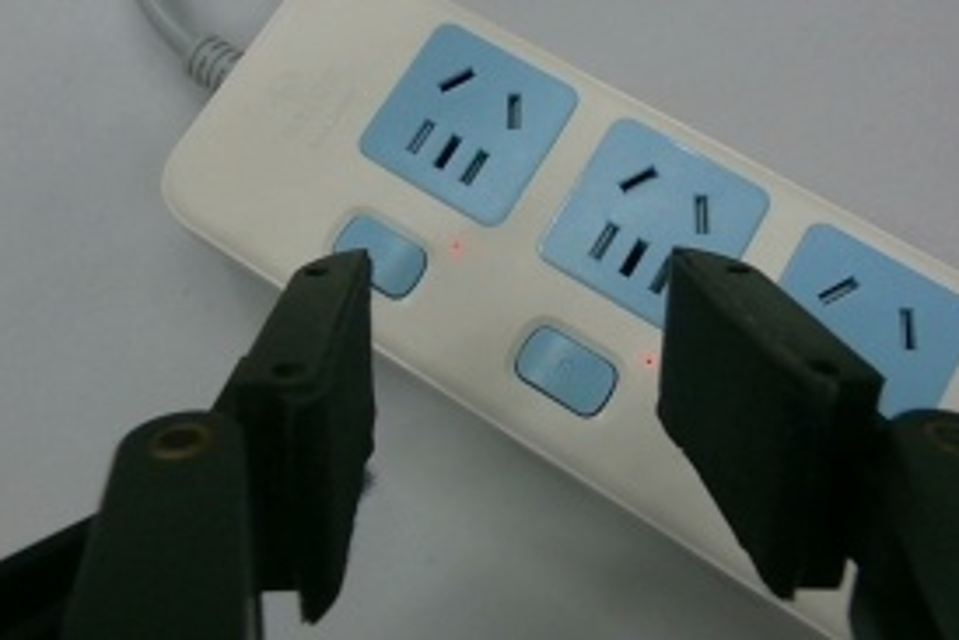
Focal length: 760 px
> Which sideways nudge to the blue switch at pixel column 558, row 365 is the risky one with the power strip nearby, right or left from the camera's view?
A. left
B. right
A.
> A tool is carried from the power strip straight over to the blue switch. Does it head left or right in the picture?
A. left
B. right
B.
> With y measured upward from the image's bottom edge, which of the blue switch or the power strip comes first when sorting by y ascending?
A. the power strip
B. the blue switch
B.
